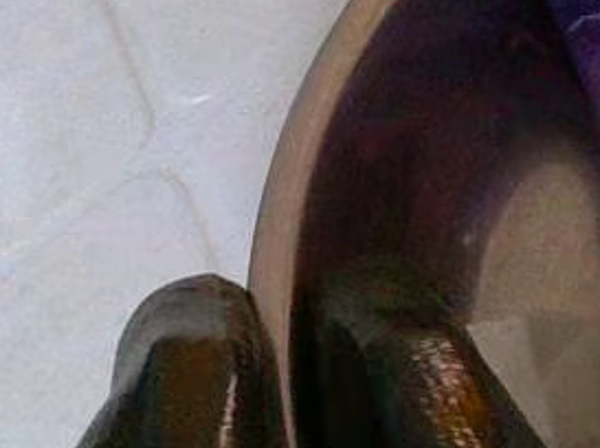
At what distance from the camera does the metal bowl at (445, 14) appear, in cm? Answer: 12.9 centimetres
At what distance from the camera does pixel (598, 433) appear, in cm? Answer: 11.7 centimetres
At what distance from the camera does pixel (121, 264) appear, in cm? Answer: 16.8 centimetres
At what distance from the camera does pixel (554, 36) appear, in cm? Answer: 14.2 centimetres
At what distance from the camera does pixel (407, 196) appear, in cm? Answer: 13.2 centimetres
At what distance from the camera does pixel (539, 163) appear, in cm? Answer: 14.3 centimetres
